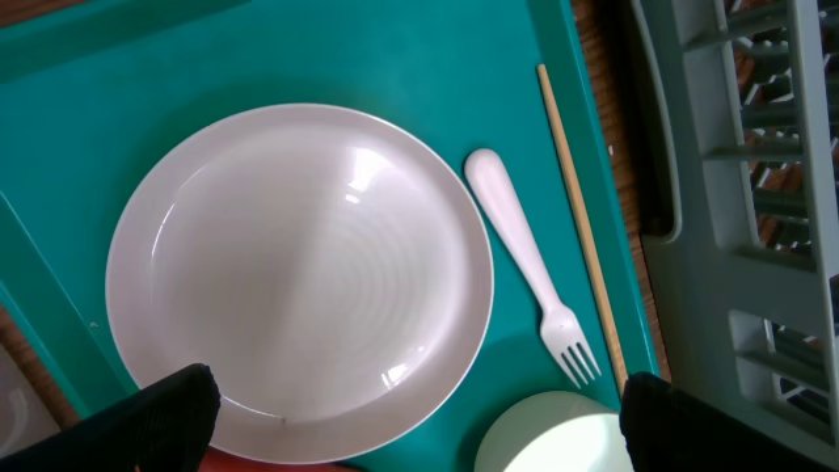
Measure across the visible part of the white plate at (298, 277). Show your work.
Real span ≈ 18.5 cm
Edge pixels: (158, 163), (444, 398)
Span in pixels = √((444 - 158)² + (398 - 163)²) = 370 px
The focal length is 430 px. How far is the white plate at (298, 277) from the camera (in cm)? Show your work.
Distance from the camera = focal length × real span / span in pixels = 430 × 18.5 / 370 = 21.5 cm
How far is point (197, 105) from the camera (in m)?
0.203
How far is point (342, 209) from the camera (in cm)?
22.2
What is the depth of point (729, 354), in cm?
24.1
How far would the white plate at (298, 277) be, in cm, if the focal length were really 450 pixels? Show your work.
Distance from the camera = focal length × real span / span in pixels = 450 × 18.5 / 370 = 22.5 cm
